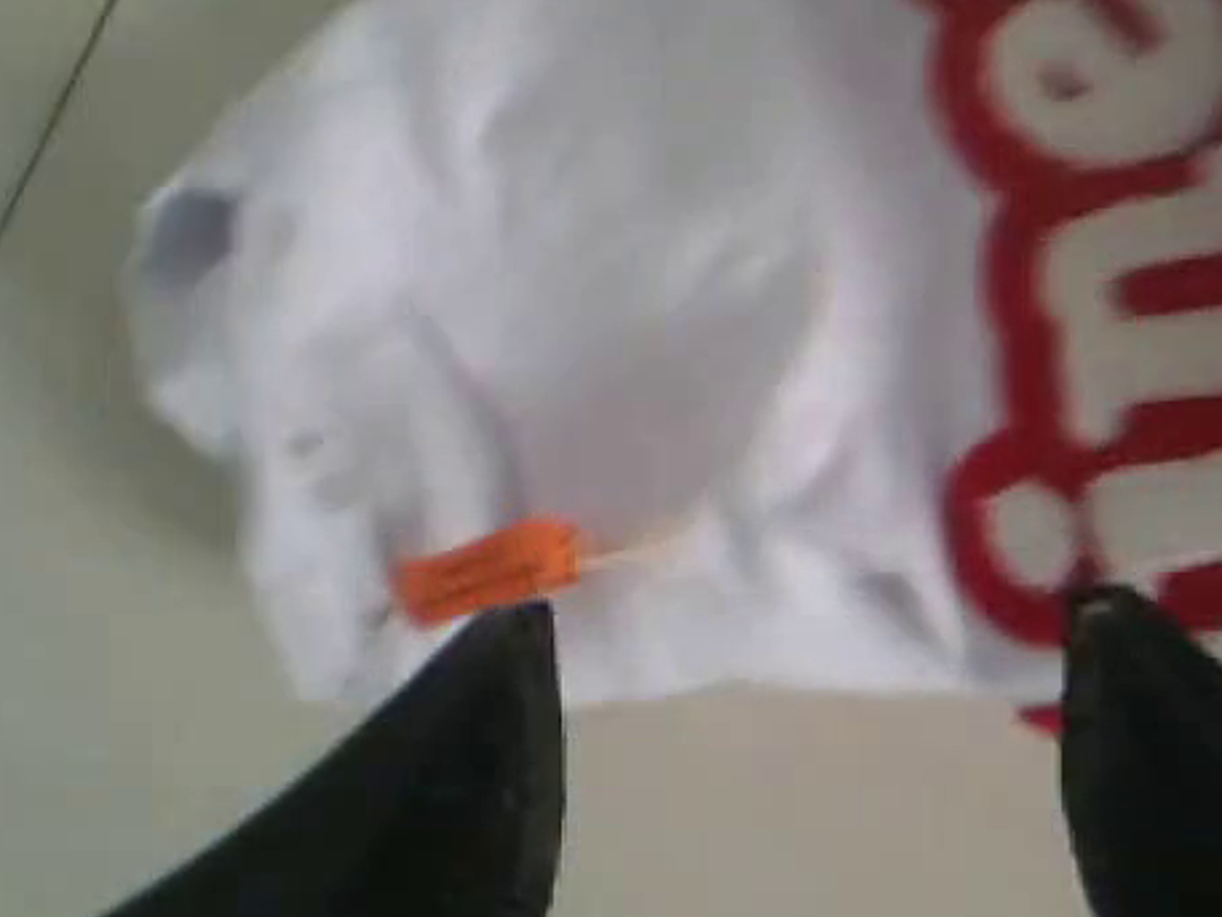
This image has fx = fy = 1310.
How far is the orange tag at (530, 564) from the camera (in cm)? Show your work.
True size ~ 1.5 cm
Opposite edges: (516, 522), (541, 598)
Apparent size = sqrt((541 - 516)**2 + (598 - 522)**2) = 80 px
Distance from the camera = focal length * true size / apparent size = 1310 * 1.5 / 80 = 24.6 cm
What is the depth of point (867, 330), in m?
0.247
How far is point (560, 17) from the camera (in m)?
0.272
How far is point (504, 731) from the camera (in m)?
0.100
